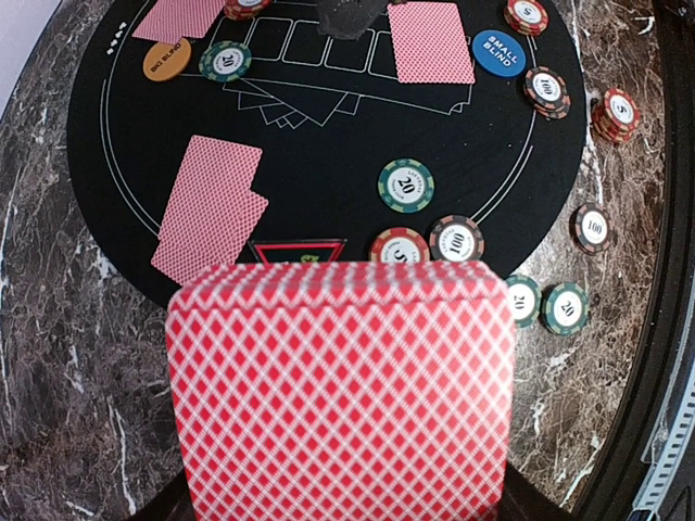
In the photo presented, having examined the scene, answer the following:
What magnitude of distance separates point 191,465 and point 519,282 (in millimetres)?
251

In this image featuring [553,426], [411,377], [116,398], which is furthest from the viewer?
[116,398]

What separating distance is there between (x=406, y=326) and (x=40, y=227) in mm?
373

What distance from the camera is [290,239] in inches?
10.33

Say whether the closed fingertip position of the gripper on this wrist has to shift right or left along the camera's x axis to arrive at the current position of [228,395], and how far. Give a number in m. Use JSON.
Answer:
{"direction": "left", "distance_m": 0.022}

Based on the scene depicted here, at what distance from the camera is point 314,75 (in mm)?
269

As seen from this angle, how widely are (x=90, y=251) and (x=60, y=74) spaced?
21.2cm

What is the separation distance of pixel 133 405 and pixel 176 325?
273mm

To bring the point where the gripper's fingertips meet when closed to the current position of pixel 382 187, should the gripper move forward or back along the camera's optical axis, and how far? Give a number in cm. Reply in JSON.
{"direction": "forward", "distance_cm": 16.6}

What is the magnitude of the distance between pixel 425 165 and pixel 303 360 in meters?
0.228

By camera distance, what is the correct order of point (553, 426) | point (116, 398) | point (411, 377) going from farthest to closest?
point (116, 398) > point (553, 426) > point (411, 377)

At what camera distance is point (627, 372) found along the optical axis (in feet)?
0.799

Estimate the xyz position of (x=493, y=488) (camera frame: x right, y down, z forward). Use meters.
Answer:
(0.031, 0.045, 0.060)

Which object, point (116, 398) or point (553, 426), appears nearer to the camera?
point (553, 426)

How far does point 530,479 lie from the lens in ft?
0.802

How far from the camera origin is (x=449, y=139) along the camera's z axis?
260mm

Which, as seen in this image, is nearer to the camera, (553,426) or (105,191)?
(553,426)

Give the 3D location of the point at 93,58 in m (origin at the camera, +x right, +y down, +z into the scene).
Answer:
(-0.250, -0.208, 0.285)

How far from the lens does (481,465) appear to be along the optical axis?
60mm

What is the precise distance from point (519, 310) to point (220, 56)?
0.310 m

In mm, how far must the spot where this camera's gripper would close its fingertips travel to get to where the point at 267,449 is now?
40

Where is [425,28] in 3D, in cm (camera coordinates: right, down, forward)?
(7.4, -19.6, 26.6)

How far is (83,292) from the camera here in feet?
0.896

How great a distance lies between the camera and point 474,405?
0.060 metres

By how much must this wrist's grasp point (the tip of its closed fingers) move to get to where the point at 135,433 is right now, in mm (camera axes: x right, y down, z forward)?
(-177, 94, 172)

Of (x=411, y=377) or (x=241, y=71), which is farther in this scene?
(x=241, y=71)

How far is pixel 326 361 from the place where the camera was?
6.1 cm
